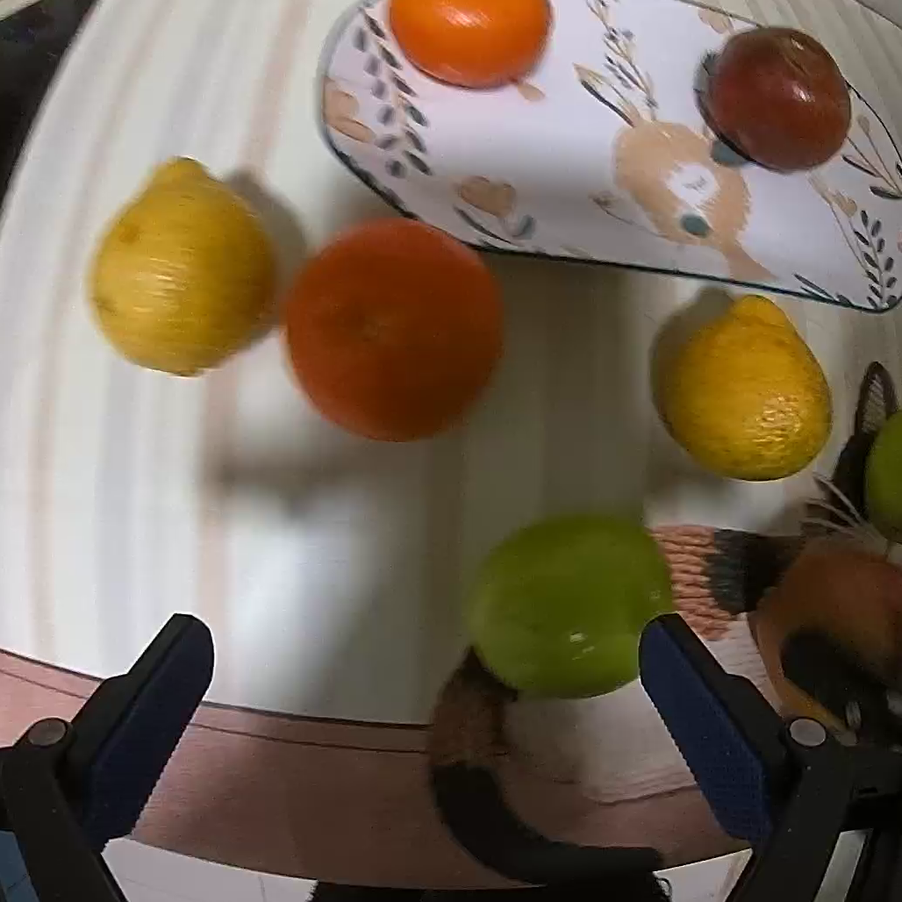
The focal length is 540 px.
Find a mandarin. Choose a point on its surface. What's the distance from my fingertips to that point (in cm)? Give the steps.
Where the fingertips would meet: at (422, 603), depth ≈ 13.1 cm
Mandarin: at (392, 319), depth ≈ 13.0 cm
Ahead = object depth - fingertip depth = 13.0 - 13.1 = -0.1 cm
Right of the fingertips ≈ -0.7 cm
Down from the fingertips ≈ -7.0 cm
Straight-line distance = sqrt(ahead^2 + right^2 + down^2) = sqrt((-0.1)^2 + (-0.7)^2 + (-7.0)^2) = 7.0 cm
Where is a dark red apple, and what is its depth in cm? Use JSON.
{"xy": [777, 102], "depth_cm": 13.2}
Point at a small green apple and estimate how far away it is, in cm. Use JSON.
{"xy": [562, 597], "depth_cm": 13.3}
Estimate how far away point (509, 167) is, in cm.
17.6
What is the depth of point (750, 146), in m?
0.161
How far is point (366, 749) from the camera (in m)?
0.176
